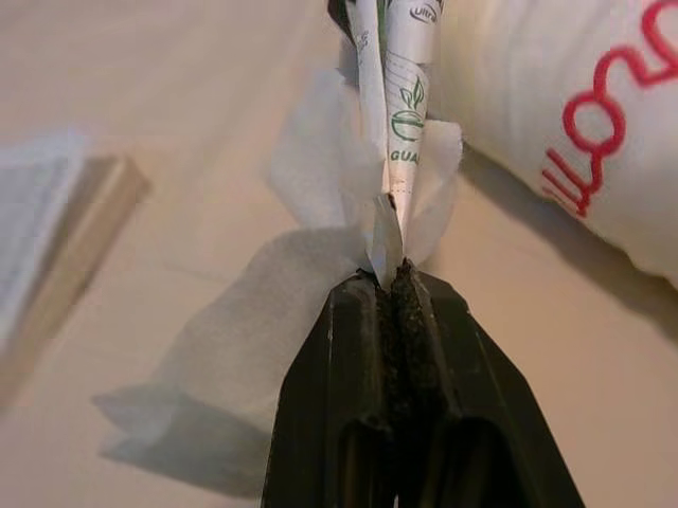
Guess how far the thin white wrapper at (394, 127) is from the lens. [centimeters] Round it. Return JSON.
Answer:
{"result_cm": 11}
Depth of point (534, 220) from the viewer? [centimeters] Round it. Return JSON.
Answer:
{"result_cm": 17}
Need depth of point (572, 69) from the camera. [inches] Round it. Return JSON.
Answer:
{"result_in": 5}
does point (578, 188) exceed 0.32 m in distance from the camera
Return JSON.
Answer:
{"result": false}
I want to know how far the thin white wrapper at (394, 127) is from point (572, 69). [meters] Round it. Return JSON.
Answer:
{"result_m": 0.07}
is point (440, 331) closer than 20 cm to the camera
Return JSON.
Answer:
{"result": true}
